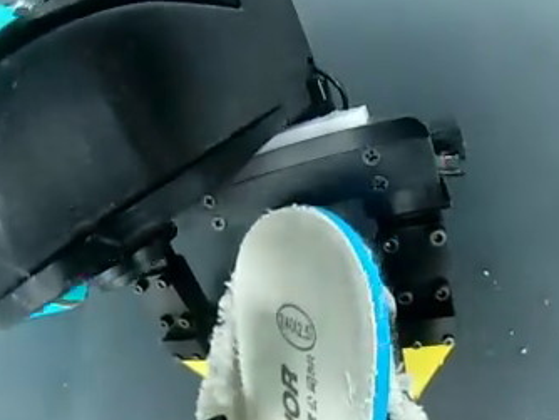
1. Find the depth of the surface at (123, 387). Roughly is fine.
Roughly 19 cm from the viewpoint.
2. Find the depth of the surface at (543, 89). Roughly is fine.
Roughly 16 cm from the viewpoint.
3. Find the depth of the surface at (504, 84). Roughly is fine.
Roughly 17 cm from the viewpoint.
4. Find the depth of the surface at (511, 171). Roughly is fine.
Roughly 15 cm from the viewpoint.
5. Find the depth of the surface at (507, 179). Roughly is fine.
Roughly 15 cm from the viewpoint.
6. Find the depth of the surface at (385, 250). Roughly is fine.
Roughly 10 cm from the viewpoint.
